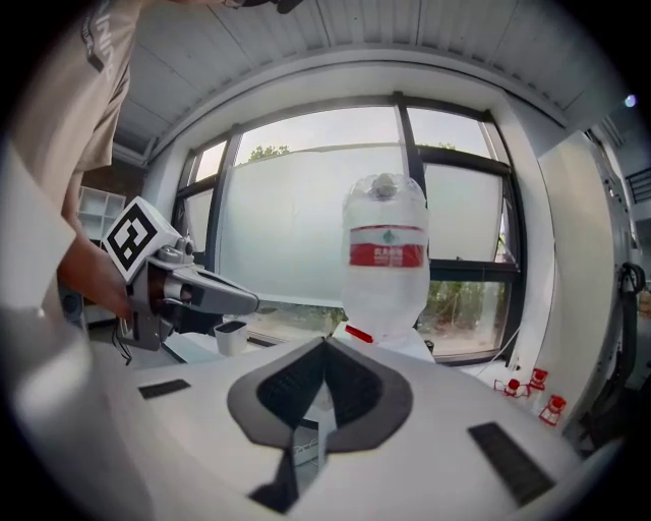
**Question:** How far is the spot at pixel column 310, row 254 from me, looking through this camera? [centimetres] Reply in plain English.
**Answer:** The camera is separated from the spot at pixel column 310, row 254 by 109.8 centimetres.

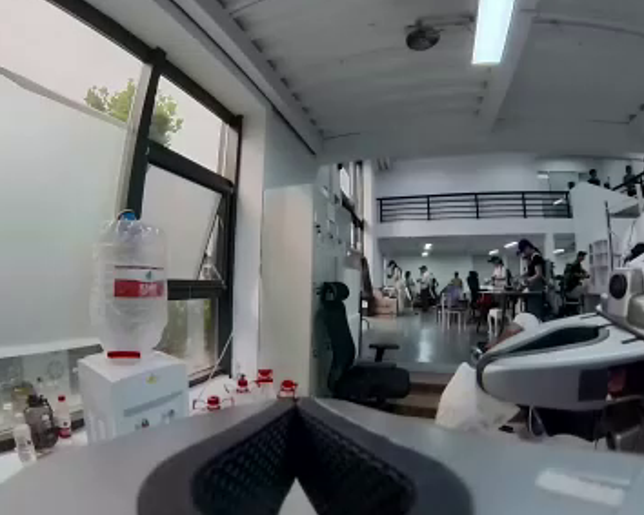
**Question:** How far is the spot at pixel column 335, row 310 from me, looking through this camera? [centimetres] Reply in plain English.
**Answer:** The camera is separated from the spot at pixel column 335, row 310 by 201.6 centimetres.

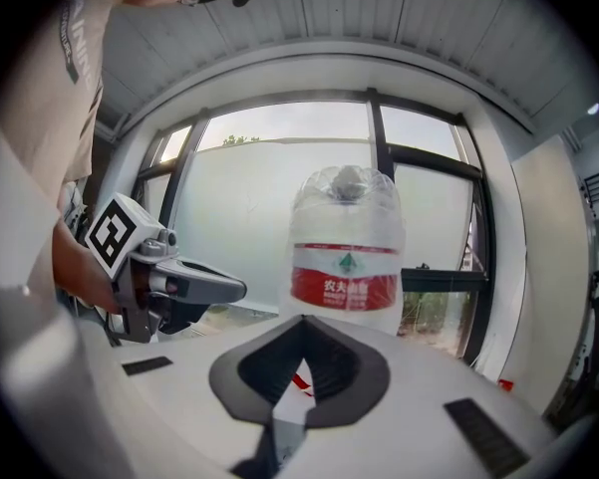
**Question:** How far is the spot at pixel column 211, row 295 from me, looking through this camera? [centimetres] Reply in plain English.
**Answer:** The camera is separated from the spot at pixel column 211, row 295 by 15.4 centimetres.

